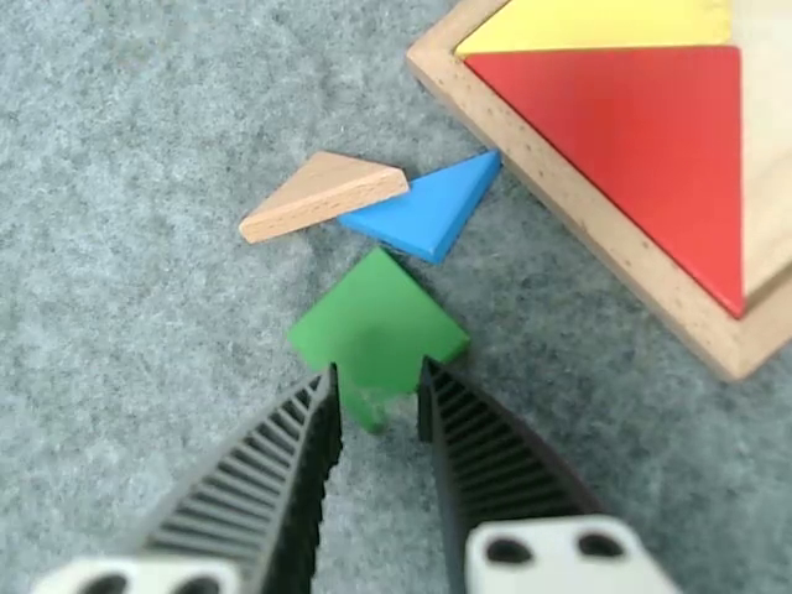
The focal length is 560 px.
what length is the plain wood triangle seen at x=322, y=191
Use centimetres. Approx. 3.7 cm
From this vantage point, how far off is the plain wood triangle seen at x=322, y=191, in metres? Approx. 0.139 m
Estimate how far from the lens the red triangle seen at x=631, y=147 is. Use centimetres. Approx. 13.1 cm
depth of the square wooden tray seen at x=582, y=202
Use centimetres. Approx. 13.0 cm
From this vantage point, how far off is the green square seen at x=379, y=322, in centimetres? Approx. 13.7 cm
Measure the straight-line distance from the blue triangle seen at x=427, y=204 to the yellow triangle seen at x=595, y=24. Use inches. Approx. 2.4 in
